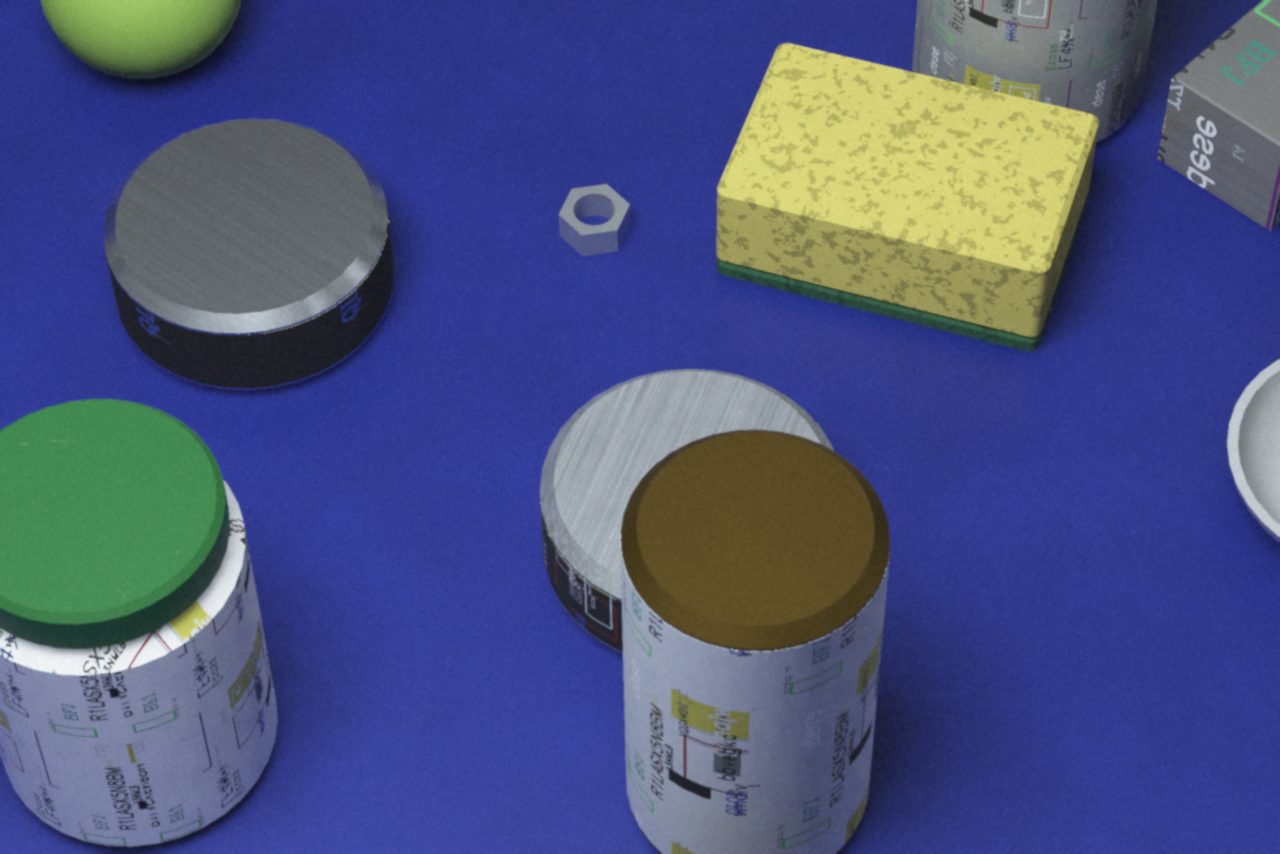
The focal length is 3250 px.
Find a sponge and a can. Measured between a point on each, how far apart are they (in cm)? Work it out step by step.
Sponge: at (905, 195), depth ≈ 96.6 cm
Can: at (751, 645), depth ≈ 77.5 cm
Gap across the image ≈ 13.2 cm
Depth gap = 96.6 - 77.5 = 19.1 cm
Straight-line distance = √(gap across the image² + depth gap²) = √(13.2² + 19.1²) = 23.2 cm
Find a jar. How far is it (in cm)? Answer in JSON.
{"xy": [126, 626], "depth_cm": 79.9}
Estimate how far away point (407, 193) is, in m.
1.022
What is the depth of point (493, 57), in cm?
105.7
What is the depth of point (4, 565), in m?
0.802
